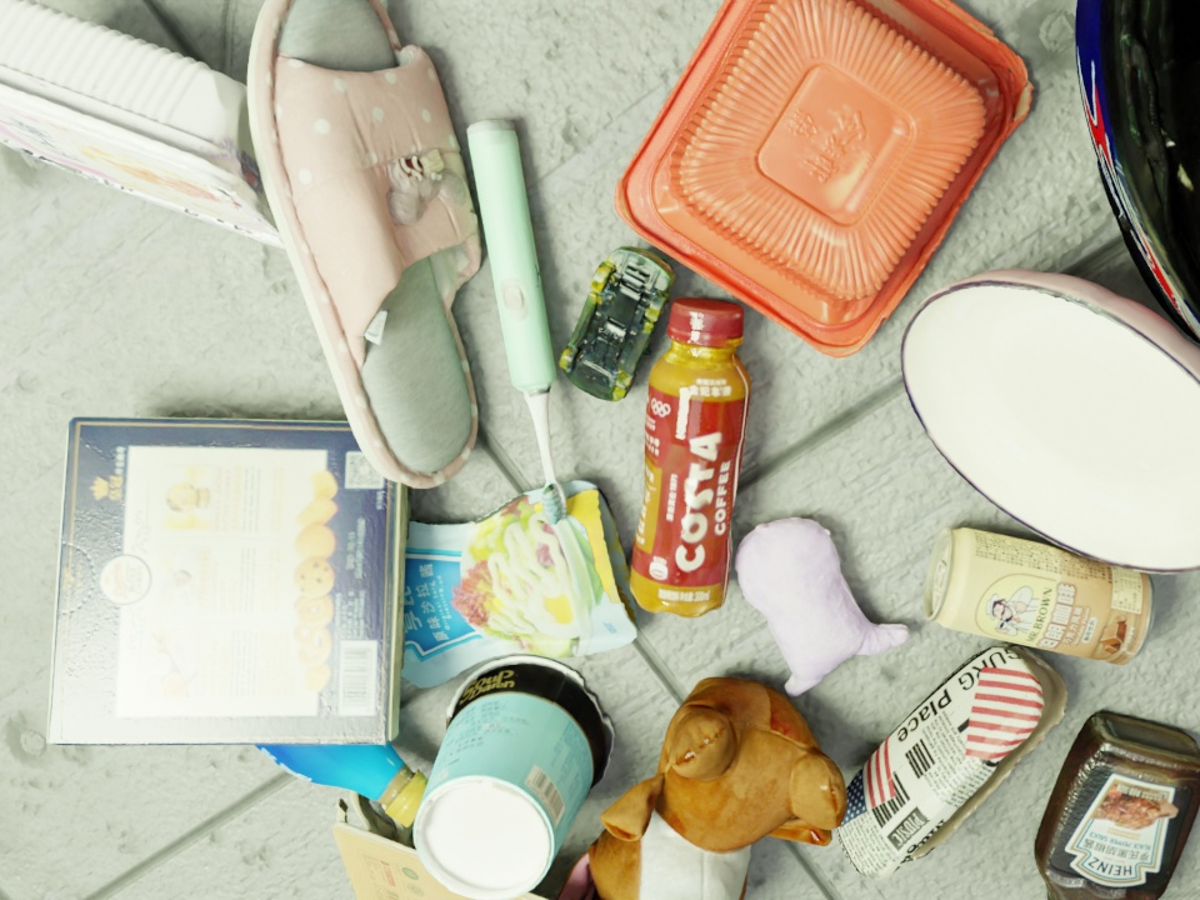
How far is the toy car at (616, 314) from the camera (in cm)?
63.5
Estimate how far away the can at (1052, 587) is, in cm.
64.7
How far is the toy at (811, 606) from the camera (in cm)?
67.0
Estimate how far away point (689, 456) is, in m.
0.61
